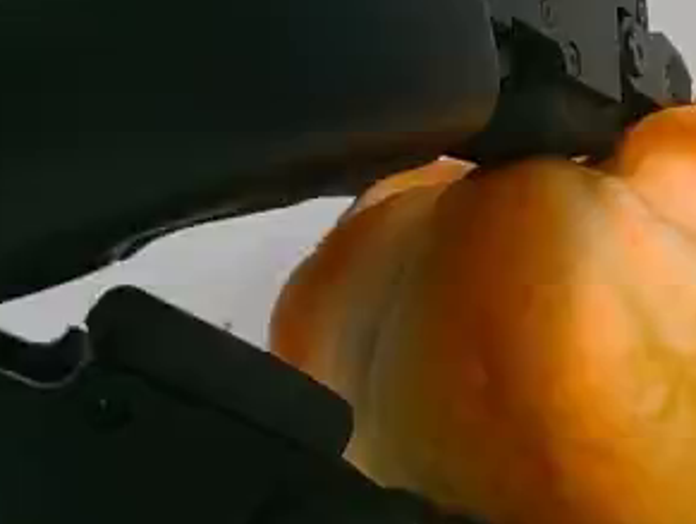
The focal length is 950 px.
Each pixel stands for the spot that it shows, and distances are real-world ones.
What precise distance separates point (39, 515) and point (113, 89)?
38mm

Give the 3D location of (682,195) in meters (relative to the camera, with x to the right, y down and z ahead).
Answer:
(0.047, -0.010, 0.129)

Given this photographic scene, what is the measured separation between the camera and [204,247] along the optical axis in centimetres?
28.6

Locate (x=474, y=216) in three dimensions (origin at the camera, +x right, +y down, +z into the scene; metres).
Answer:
(0.018, -0.006, 0.131)

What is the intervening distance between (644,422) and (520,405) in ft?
0.055

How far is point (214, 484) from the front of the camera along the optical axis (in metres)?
0.089

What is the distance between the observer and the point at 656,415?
0.120 metres

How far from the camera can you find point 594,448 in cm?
12.0

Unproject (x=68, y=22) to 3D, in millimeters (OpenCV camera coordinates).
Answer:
(-17, -15, 66)

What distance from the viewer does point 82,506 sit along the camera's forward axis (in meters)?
0.084

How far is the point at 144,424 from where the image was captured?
8.7 centimetres

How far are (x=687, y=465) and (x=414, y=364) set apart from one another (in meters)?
0.040

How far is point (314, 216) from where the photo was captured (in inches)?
10.67

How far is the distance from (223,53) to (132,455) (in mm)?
37

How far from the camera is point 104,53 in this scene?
0.219 feet

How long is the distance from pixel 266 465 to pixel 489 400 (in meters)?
0.043

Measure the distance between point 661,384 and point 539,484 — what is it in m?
0.021

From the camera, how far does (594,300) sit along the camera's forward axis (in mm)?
123
